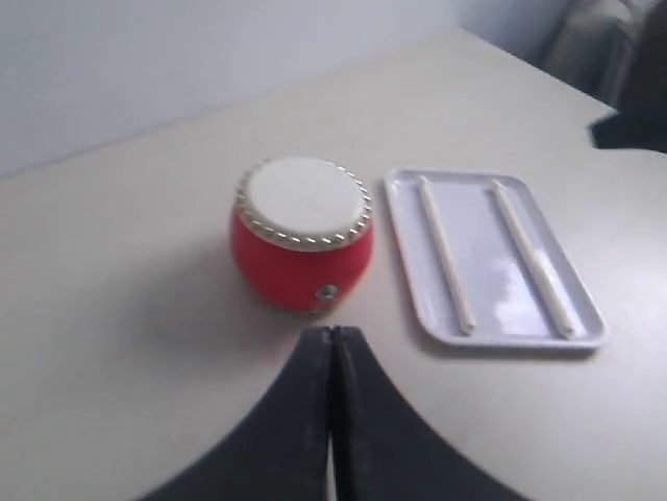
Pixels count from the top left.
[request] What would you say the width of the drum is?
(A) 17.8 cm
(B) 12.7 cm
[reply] B
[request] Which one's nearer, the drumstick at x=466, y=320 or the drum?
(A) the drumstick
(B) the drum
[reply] B
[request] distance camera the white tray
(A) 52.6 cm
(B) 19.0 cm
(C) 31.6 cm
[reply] A
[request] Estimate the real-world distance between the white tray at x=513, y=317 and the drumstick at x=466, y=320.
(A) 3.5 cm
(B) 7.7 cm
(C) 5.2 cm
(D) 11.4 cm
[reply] C
